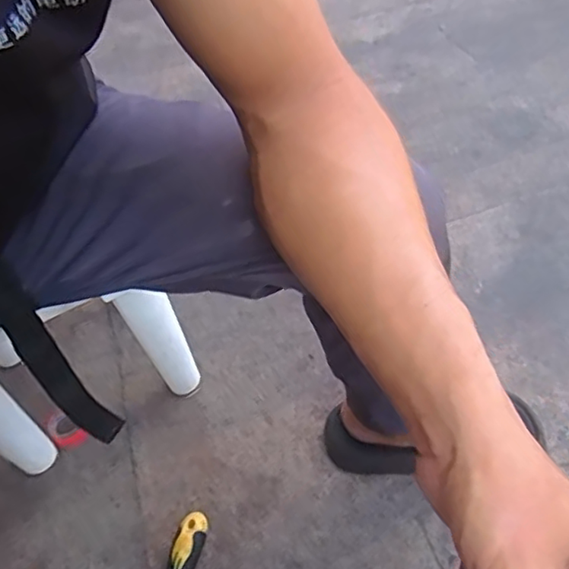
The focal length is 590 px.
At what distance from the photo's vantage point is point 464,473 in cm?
24.7

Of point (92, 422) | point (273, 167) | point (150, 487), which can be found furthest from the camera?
point (150, 487)

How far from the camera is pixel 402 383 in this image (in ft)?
0.92

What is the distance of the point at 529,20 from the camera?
1375mm

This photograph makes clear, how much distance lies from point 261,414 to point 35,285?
0.38 metres

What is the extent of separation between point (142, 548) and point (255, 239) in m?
0.47

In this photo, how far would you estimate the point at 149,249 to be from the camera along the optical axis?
1.451ft

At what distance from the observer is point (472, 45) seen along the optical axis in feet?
4.20

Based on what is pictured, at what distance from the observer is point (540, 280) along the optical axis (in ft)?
2.94

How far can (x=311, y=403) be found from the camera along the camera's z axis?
79.7 cm

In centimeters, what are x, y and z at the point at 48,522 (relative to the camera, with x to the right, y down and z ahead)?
(-27.2, 27.5, 75.5)

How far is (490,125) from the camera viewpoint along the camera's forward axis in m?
1.11

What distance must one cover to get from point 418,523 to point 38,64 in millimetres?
606

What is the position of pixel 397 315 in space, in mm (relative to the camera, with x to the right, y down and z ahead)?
(55, 15, 282)

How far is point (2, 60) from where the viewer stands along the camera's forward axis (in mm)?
258

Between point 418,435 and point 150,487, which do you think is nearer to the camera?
point 418,435

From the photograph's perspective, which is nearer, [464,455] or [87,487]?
[464,455]

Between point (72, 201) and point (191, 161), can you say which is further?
point (72, 201)

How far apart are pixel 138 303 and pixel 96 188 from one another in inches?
9.93

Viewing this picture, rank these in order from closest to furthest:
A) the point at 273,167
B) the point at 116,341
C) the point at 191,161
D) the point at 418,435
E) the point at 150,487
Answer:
the point at 418,435
the point at 273,167
the point at 191,161
the point at 150,487
the point at 116,341

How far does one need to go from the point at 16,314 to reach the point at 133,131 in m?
0.19

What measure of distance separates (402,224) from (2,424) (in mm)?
581

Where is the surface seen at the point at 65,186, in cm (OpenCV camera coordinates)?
(-16.8, -7.7, 47.4)
